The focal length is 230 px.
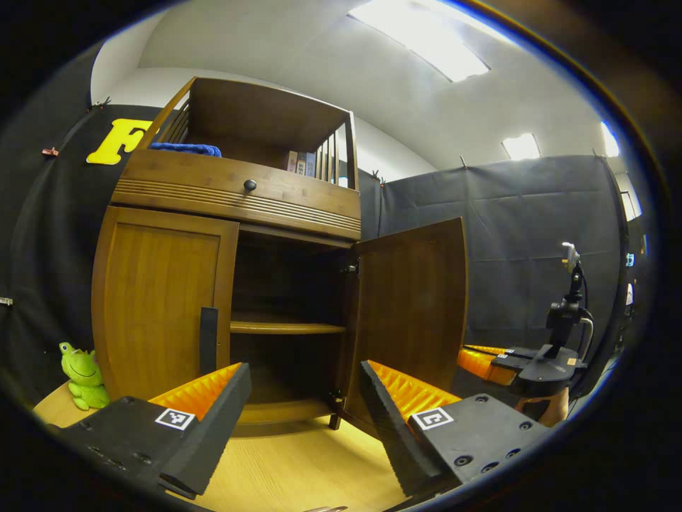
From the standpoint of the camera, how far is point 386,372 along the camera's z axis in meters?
0.128

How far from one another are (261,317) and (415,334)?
1.193 feet

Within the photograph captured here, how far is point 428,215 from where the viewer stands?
125.4cm

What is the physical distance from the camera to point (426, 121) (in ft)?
6.451

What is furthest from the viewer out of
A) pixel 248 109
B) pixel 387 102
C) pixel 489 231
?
pixel 387 102

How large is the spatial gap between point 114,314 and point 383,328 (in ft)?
1.696

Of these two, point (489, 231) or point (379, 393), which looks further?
point (489, 231)

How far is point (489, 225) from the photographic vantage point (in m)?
1.002

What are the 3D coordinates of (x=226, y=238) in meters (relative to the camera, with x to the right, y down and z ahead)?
(-0.210, -0.038, 0.382)

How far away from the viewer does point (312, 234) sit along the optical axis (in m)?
0.494

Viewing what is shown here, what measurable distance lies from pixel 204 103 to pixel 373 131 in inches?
78.62

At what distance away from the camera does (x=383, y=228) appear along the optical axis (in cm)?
142.6

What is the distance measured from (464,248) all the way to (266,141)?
89.4 centimetres

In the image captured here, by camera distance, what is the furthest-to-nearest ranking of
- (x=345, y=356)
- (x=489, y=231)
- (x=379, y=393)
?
(x=489, y=231)
(x=345, y=356)
(x=379, y=393)

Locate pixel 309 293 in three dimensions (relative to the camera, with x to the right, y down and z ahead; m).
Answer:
(-0.098, 0.134, 0.705)

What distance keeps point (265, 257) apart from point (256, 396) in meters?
0.519

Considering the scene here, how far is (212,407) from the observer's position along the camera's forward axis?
73 mm

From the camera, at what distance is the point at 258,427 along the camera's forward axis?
441 mm

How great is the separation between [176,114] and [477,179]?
1463 mm

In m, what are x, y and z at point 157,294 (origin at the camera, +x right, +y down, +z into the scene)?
(-0.314, 0.076, 0.295)

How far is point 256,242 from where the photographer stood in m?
0.523

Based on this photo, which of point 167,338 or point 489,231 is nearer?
point 167,338

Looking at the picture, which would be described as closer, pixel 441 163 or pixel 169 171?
pixel 169 171
